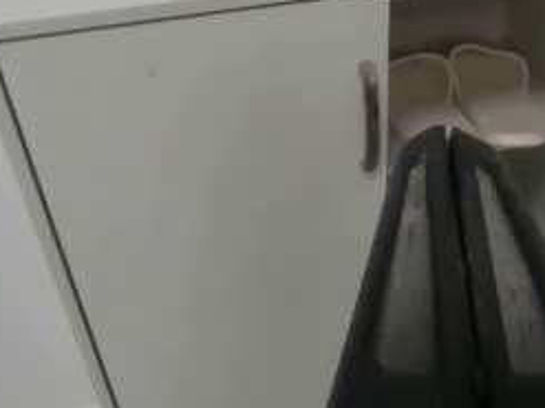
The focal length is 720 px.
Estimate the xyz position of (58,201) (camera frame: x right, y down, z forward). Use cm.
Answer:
(-11.7, -0.2, 43.5)

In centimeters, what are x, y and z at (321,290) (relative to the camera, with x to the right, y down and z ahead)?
(3.8, 6.3, 54.3)

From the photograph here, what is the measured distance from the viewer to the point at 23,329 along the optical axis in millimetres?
826

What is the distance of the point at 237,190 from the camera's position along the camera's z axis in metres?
0.465

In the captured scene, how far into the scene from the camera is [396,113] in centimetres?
59.7

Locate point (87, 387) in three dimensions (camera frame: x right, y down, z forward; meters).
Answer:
(-0.209, 0.212, 0.898)

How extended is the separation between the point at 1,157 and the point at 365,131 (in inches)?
15.01

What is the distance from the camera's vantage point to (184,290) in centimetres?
50.3

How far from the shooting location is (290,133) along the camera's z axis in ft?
1.474

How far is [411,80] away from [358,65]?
20.3 centimetres

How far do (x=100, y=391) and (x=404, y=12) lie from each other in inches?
17.05

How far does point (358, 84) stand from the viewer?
440 millimetres

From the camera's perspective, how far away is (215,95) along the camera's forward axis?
42.2 cm

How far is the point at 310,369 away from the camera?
23.58 inches

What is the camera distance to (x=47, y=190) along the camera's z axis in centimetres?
42.9

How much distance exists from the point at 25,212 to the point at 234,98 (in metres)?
0.379
